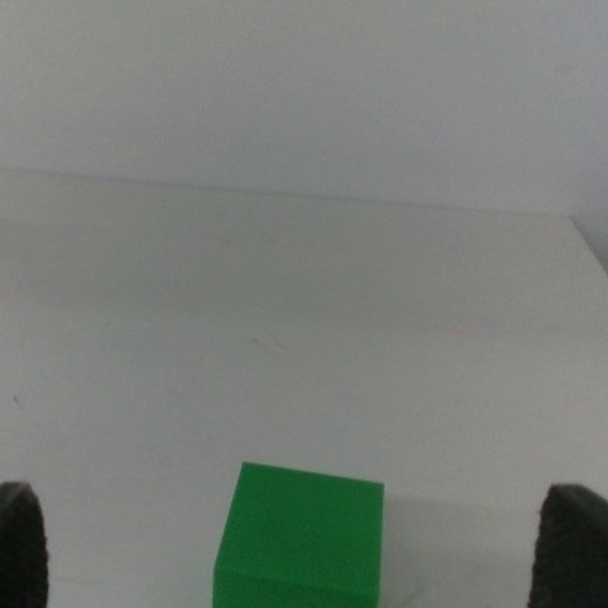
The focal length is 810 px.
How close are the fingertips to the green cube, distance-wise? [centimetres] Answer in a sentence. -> Measured from the fingertips, the green cube is 13.7 cm away.
